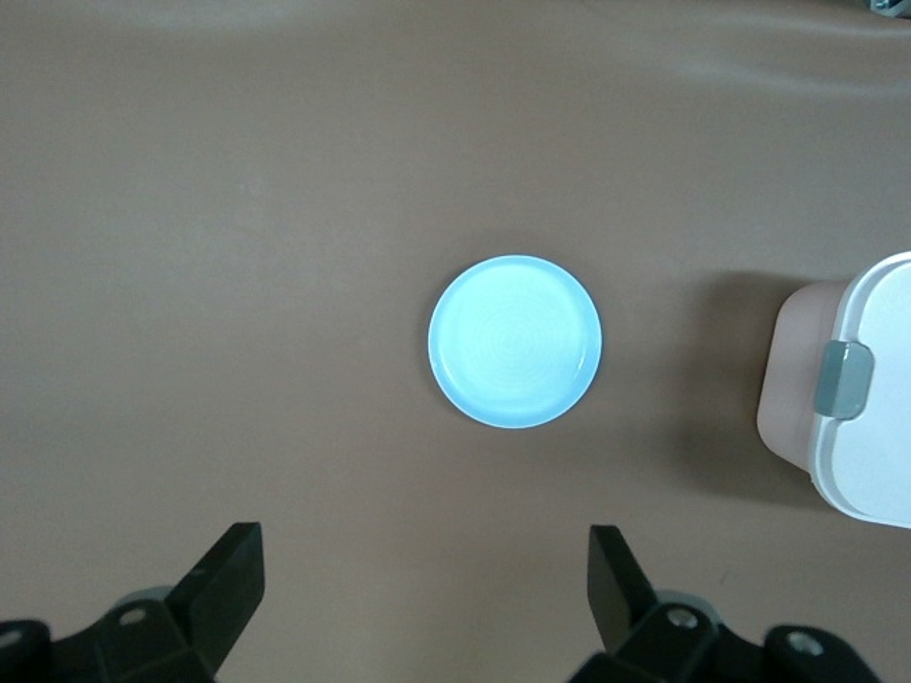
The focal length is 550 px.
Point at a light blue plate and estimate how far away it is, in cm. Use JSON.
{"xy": [514, 340], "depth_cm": 60.5}
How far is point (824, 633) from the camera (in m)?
0.099
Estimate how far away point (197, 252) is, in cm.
59.1
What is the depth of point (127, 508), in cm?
61.0
